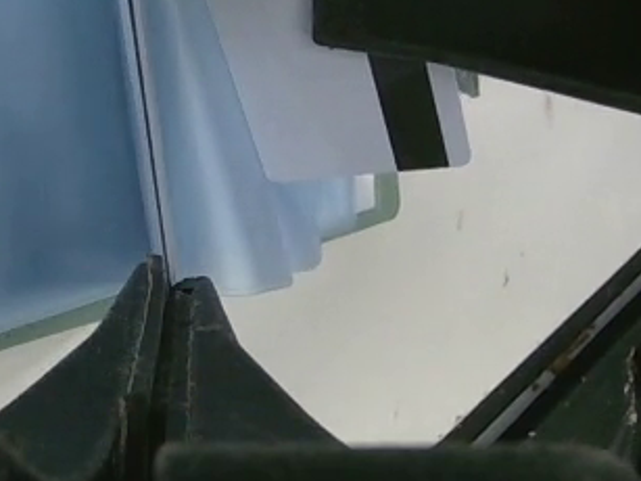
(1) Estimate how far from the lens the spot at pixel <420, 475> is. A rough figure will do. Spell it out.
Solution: Thirty-five millimetres.
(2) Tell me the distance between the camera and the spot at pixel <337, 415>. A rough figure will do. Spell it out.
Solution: Two hundred fifty-eight millimetres.
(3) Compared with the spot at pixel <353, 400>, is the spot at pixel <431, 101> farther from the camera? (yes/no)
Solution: No.
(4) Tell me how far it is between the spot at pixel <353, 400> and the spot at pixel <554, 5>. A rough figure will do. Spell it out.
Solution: One hundred forty-five millimetres.
